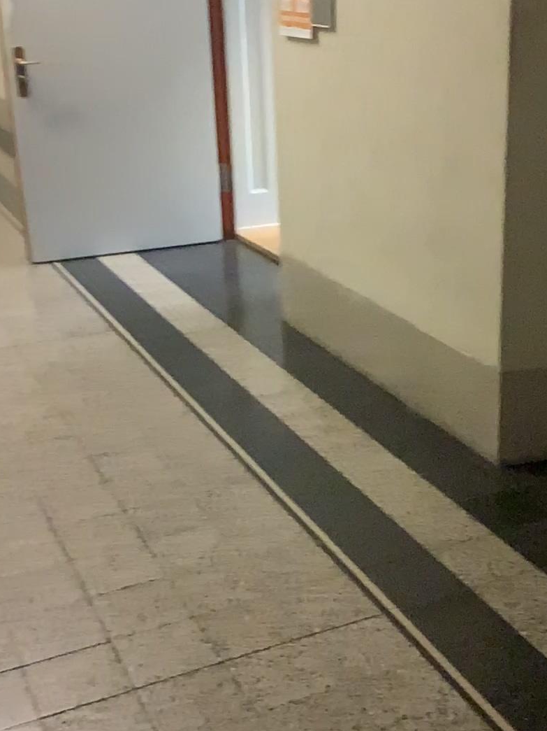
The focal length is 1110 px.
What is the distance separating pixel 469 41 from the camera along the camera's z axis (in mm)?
3074

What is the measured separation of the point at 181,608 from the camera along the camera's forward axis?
2.71m

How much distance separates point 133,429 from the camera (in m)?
3.72

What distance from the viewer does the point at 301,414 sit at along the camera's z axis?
3.78m

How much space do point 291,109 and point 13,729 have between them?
264 cm

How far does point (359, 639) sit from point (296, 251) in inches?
87.8

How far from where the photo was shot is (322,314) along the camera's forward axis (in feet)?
14.4

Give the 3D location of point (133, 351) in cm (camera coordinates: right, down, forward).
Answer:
(-55, -6, 446)

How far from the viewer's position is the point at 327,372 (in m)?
4.14

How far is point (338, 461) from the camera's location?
11.2ft

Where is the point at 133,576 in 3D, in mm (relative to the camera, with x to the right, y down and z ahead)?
(-350, 531, 2846)

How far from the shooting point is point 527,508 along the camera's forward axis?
3.09 metres

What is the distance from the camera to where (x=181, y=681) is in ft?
7.98

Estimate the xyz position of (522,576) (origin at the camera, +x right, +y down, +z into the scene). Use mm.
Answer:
(617, 524, 2760)
